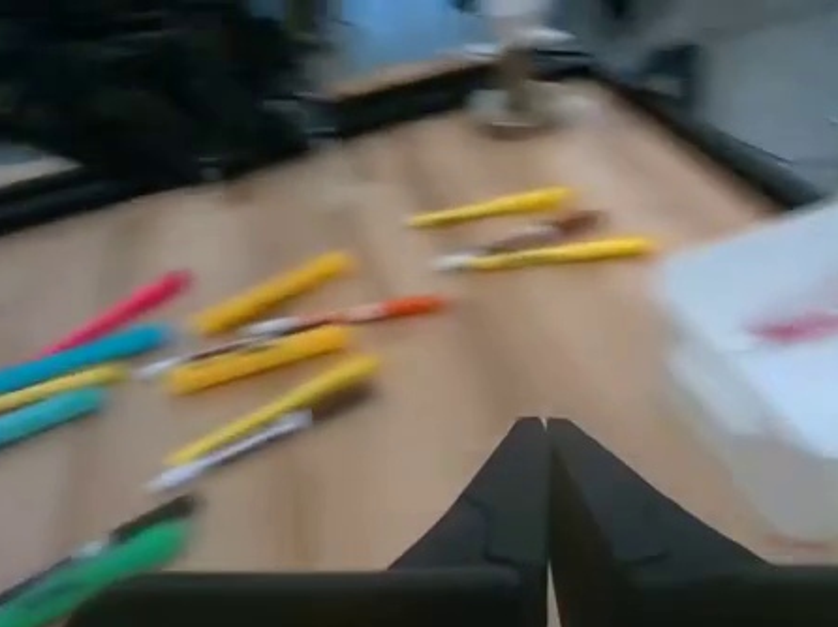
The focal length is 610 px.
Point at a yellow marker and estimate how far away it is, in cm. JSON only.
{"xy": [352, 372], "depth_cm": 38.4}
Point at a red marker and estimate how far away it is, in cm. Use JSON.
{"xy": [147, 297], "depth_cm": 47.3}
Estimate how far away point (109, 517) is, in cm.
33.7
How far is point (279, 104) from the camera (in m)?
0.61
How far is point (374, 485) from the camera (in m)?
0.33
